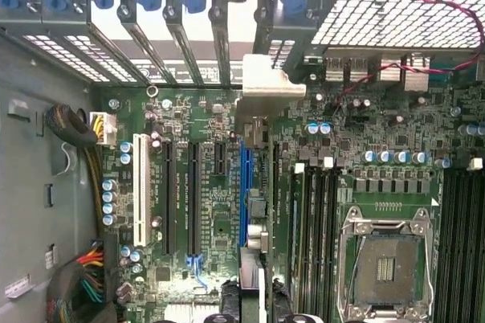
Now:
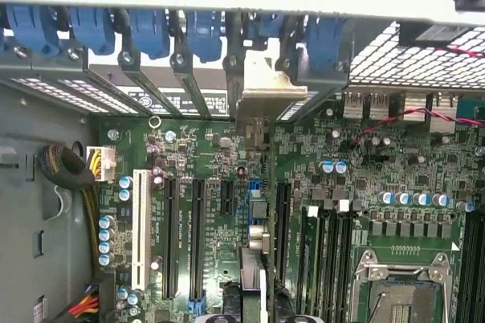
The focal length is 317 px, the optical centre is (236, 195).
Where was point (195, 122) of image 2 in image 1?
[189, 90]
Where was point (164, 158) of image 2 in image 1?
[161, 125]
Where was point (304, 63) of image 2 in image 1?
[279, 11]
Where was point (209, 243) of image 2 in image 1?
[204, 203]
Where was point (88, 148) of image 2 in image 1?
[91, 113]
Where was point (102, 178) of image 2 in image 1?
[104, 141]
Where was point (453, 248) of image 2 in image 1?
[433, 204]
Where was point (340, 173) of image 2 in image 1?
[325, 133]
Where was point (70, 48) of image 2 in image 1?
[75, 3]
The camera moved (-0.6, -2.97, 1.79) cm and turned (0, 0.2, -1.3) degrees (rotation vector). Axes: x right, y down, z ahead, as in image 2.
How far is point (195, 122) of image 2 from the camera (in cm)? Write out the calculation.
Match in image 1: (189, 90)
Lens distortion: small
With the camera's turn undone = (189, 90) rotated by (0, -0.2, 1.3) degrees = (190, 89)
Shift in y = 89 - 122 = -33 px
Pixels from centre = 89 - 195 = -106 px
Depth = (focal length * move down - pixels from centre * move ahead) / shift = (317 * (-2.97) - (-106) * 1.79) / (-33) = (-941.49 - (-189.74)) / (-33) = -751.75 / (-33) = 22.8 cm
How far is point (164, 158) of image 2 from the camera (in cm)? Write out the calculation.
Match in image 1: (161, 125)
Lens distortion: small
With the camera's turn undone = (161, 125) rotated by (0, -0.2, 1.3) degrees = (161, 123)
Shift in y = 123 - 158 = -35 px
Pixels from centre = 123 - 195 = -72 px
Depth = (focal length * move down - pixels from centre * move ahead) / shift = (317 * (-2.97) - (-72) * 1.79) / (-35) = (-941.49 - (-128.88)) / (-35) = -812.61 / (-35) = 23.2 cm
